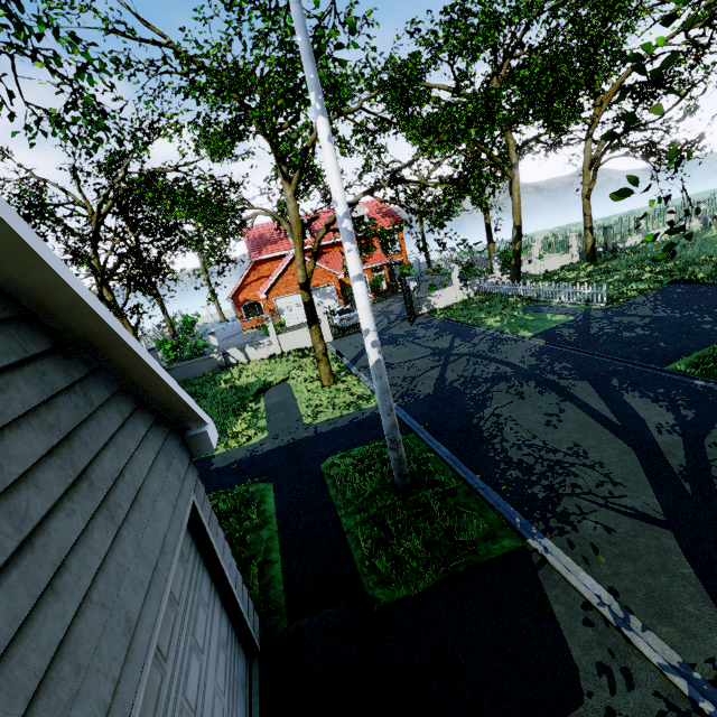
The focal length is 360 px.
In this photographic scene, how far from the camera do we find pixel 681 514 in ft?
19.0

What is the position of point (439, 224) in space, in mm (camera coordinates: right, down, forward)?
(3083, -5082, 13609)

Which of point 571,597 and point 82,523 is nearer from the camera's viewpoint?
point 82,523

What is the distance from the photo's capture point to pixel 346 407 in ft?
41.1

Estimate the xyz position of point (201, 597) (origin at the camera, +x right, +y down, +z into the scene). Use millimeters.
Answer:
(-1648, 2505, 3754)

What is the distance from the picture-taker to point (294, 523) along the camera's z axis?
7.47m

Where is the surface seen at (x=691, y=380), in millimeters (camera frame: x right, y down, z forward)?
(8759, 574, 9422)

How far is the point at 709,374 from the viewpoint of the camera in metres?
9.44

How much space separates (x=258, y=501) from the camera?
8461 mm

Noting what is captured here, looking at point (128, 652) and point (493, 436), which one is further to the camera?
point (493, 436)

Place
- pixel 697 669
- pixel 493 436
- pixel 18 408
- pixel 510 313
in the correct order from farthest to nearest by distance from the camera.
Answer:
pixel 510 313 > pixel 493 436 > pixel 697 669 > pixel 18 408

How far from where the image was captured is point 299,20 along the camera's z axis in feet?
17.4

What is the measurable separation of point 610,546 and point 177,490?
6.26 metres

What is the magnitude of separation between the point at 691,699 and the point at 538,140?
106 ft

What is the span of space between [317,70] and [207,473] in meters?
9.72

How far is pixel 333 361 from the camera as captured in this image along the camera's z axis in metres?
17.8

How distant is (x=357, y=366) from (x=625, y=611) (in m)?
12.9

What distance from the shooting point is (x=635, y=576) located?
506 cm

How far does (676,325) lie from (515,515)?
435 inches

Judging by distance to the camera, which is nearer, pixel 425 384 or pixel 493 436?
pixel 493 436

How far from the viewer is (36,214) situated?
1995 centimetres

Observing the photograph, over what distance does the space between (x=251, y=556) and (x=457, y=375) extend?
354 inches

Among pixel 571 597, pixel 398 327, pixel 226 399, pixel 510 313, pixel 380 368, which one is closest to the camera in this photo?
pixel 571 597
